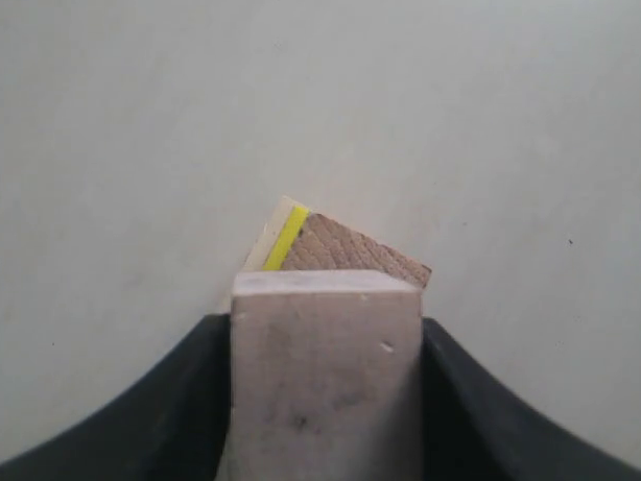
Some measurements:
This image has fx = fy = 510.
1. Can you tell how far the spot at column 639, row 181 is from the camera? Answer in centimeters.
38.7 centimeters
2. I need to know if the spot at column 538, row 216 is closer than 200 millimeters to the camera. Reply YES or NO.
NO
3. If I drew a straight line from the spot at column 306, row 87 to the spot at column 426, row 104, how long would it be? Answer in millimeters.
91 millimeters
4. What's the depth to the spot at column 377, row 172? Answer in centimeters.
37.7 centimeters
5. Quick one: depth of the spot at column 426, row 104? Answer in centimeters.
38.2 centimeters
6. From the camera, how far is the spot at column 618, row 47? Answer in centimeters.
39.4 centimeters
